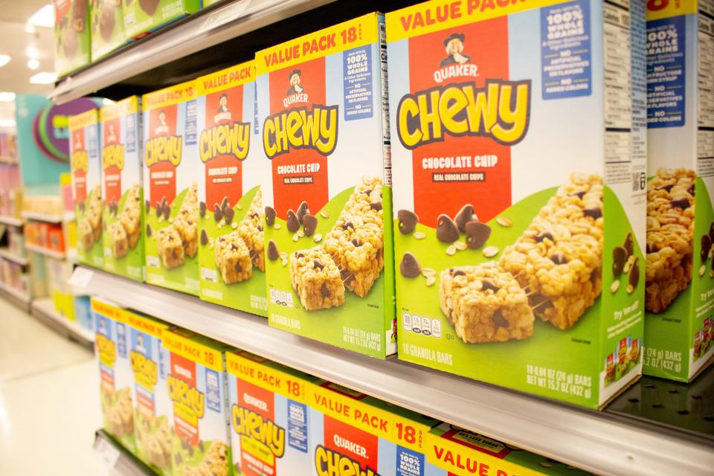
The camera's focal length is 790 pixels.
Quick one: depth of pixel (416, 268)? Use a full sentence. The distance between the lens and pixel (416, 268) is 43.5 centimetres.
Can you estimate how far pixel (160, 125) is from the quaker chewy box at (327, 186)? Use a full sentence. As the crow flies, the quaker chewy box at (327, 186) to pixel (160, 125) is 24.8 centimetres.
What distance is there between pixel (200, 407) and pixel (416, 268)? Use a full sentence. The estimated distance from pixel (416, 268) to pixel (200, 407) is 30.7 centimetres.
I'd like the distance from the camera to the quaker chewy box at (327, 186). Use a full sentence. In camera coordinates, the quaker chewy box at (327, 186) has a depth of 47.9 centimetres.
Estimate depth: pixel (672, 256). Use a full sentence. The camera is separated from pixel (672, 256) by 40.6 centimetres.
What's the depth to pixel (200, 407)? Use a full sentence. The scene depth at pixel (200, 407) is 66.1 centimetres.
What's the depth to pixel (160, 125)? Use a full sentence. The picture puts pixel (160, 125) at a depth of 66.7 centimetres.
